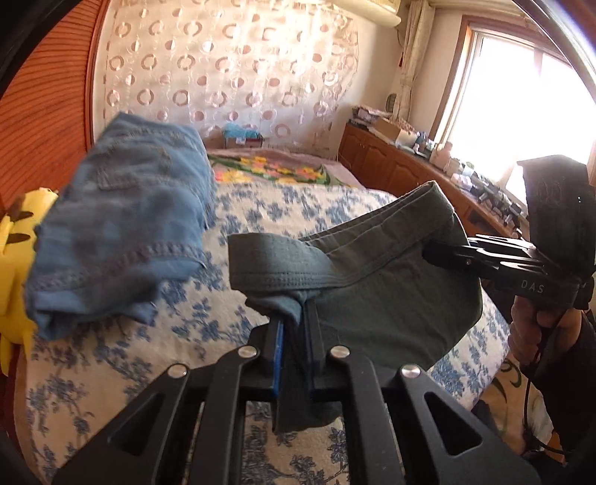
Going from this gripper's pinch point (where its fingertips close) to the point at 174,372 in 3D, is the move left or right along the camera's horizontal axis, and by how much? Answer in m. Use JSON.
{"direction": "left", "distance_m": 0.040}

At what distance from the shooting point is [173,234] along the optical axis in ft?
0.463

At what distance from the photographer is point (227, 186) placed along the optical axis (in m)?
0.393

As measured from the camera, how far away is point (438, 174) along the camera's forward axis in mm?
1279

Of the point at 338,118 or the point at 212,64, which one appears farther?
the point at 338,118

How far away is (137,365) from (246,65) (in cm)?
209.9

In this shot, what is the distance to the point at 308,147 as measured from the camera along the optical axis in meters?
2.111

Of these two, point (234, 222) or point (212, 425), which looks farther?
point (234, 222)

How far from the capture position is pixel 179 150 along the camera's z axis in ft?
0.727

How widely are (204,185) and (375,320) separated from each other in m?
0.194

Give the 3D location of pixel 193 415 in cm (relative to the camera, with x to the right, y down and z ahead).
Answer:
(-3.4, 5.6, 5.5)

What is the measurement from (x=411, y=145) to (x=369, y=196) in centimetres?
156.8

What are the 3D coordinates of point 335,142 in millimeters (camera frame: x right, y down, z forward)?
(408, -1098, 2172)

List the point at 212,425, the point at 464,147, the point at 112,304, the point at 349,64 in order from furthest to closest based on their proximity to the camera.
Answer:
the point at 349,64, the point at 464,147, the point at 112,304, the point at 212,425

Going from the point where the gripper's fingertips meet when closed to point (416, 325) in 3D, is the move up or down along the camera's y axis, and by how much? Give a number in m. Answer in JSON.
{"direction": "down", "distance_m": 0.020}

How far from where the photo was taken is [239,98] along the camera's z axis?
163.0cm

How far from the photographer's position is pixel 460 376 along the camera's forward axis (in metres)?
0.192

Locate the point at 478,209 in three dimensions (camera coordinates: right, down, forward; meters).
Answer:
(1.072, -0.229, 1.011)

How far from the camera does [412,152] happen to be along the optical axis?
61.65 inches

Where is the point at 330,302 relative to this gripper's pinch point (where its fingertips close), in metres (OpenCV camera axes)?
(0.021, -0.001, 0.006)

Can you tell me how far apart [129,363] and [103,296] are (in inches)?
2.74

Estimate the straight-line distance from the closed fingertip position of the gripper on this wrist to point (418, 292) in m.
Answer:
0.093

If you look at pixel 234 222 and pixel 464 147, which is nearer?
pixel 234 222

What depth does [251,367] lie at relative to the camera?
0.070m

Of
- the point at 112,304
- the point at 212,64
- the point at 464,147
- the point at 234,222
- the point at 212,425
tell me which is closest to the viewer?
the point at 212,425

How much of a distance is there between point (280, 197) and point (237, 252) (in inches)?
11.85

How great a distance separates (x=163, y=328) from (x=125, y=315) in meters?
0.043
